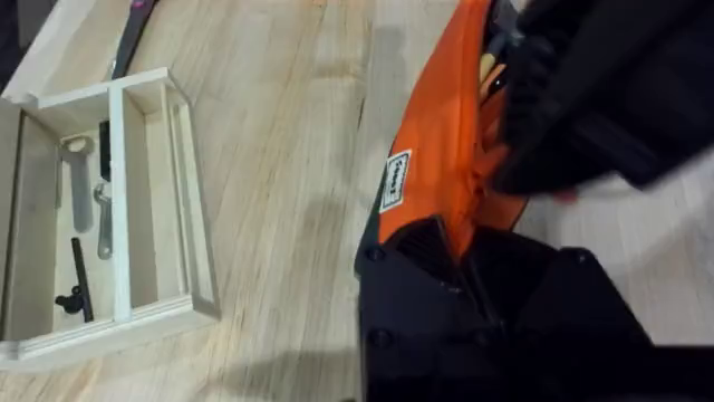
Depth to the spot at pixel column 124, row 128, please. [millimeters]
280
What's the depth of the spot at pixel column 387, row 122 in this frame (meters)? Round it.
0.32
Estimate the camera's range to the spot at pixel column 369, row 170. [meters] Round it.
0.30
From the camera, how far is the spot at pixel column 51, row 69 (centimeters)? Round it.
36
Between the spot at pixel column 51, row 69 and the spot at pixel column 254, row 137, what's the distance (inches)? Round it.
8
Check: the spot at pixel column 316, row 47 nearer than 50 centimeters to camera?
yes
